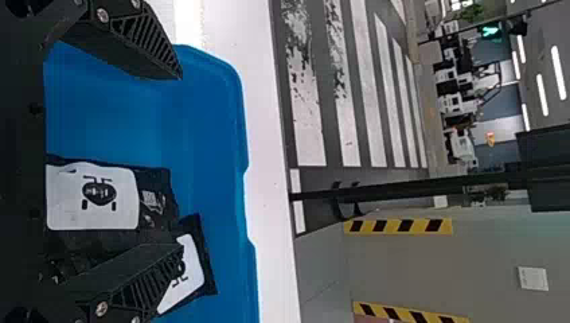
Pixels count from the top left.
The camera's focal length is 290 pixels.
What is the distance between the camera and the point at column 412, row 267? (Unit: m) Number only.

2.05

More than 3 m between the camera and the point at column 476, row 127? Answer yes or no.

Yes

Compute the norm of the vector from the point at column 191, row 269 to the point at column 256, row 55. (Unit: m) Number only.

0.35

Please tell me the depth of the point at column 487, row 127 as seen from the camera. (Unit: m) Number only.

5.93

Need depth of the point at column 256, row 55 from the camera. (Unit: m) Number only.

0.49

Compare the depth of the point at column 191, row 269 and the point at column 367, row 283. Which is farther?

point at column 367, row 283

